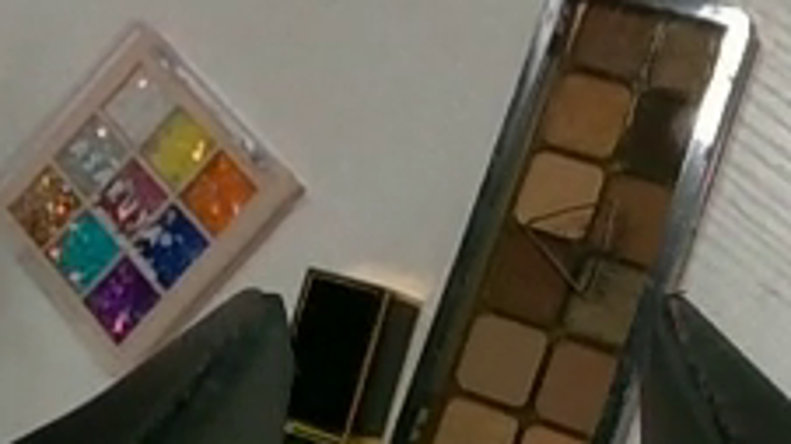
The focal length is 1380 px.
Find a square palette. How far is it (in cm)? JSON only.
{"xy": [141, 197], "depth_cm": 37.1}
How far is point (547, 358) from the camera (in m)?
0.325
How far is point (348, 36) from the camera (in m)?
0.368
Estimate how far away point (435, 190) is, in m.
0.349
